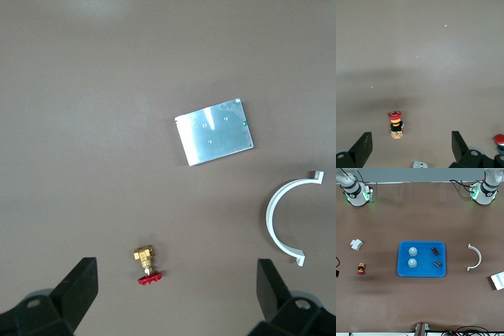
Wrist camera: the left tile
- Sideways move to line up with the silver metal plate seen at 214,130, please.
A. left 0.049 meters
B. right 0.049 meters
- B. right 0.049 meters
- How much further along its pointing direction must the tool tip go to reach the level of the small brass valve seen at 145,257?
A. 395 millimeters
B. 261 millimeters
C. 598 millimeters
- A. 395 millimeters
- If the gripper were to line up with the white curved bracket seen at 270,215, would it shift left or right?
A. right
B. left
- A. right
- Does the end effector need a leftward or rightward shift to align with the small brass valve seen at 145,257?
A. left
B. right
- A. left
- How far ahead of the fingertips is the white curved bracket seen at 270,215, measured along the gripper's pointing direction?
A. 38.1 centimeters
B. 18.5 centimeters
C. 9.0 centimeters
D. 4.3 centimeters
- A. 38.1 centimeters
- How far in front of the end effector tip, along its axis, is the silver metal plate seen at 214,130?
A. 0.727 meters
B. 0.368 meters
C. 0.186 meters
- B. 0.368 meters
